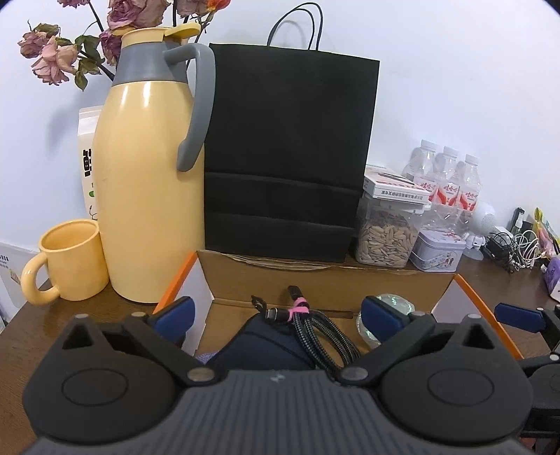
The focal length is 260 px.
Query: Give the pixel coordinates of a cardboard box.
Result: (326,277)
